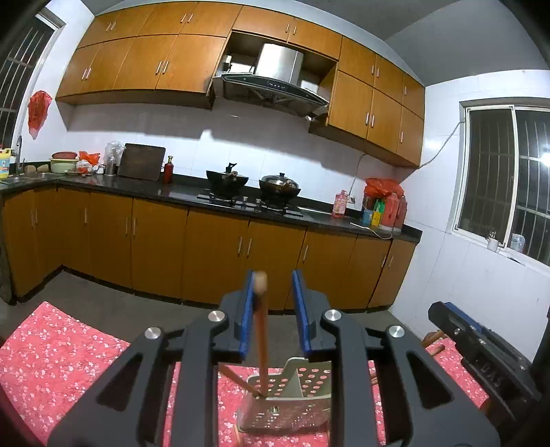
[request] Between the counter at pixel x=178, y=195 and the perforated metal utensil holder at pixel x=292, y=402, which is at greater depth?
[reply] I'd go with the counter.
[request] Taking 3 metres as the threshold, is the point at x=157, y=166 beyond it from the camera? Write 1 for yes and 0 for no.
[reply] 0
[request] The point at x=192, y=152 is how far from the camera (metres)?
[reply] Roughly 1.58 metres from the viewpoint.
[request] What's the depth of the point at x=220, y=66 in this frame (metres)?
[reply] 1.26 metres, roughly.
[request] How far away from the viewer does the point at x=114, y=172 sit (metres)?
[reply] 1.40 metres or so.
[request] How far away from the viewer does the point at x=307, y=160 sit (metres)?
[reply] Estimated at 1.80 metres.
[request] Distance of the point at x=238, y=85 from the lens (metres)?
[reply] Its depth is about 1.22 metres.
[request] What is the distance between the camera and the point at x=197, y=94 (metres)?
[reply] Maybe 1.19 metres.
